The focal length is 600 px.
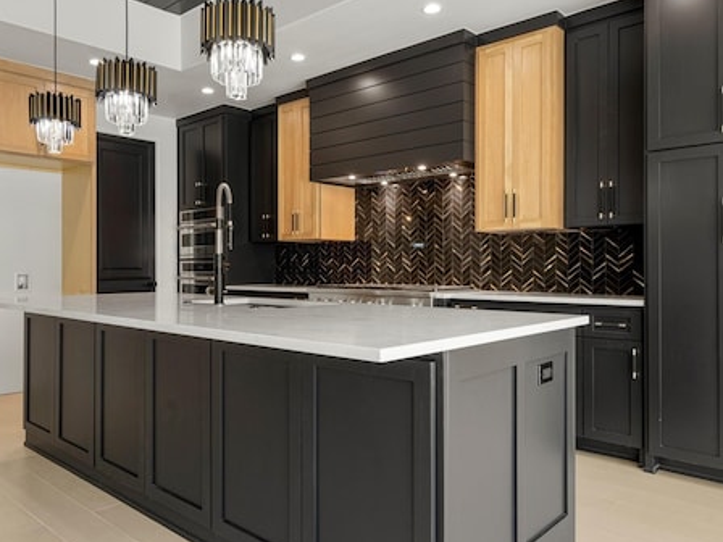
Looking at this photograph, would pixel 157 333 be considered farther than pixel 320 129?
No

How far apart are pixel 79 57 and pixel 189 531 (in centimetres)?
364

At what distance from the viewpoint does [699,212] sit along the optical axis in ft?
10.3

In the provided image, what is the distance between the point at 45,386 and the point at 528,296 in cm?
294

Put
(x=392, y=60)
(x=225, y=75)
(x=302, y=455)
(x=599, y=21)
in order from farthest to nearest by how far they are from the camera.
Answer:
(x=392, y=60)
(x=599, y=21)
(x=225, y=75)
(x=302, y=455)

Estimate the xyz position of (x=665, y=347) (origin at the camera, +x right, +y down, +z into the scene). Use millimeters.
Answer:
(1601, 403, 3242)

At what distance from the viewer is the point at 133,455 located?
2.67 meters

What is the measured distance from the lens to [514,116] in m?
4.01

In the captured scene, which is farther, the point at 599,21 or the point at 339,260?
the point at 339,260

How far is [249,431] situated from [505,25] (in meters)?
3.21

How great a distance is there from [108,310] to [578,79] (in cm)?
306

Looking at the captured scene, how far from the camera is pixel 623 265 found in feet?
12.8

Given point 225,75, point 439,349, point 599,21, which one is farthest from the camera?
point 599,21

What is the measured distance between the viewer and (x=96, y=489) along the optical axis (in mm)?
2921

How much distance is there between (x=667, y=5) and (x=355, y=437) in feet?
9.46

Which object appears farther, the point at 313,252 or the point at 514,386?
the point at 313,252

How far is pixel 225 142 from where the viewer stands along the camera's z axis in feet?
18.8

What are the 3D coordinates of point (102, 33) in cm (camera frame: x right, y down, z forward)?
(-187, -172, 423)

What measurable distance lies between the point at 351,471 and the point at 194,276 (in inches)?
181

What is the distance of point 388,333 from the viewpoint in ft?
5.72

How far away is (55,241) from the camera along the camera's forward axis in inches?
214

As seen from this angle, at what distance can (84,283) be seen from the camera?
521 centimetres

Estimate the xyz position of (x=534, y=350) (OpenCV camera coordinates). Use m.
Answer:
(0.58, 0.27, 2.03)
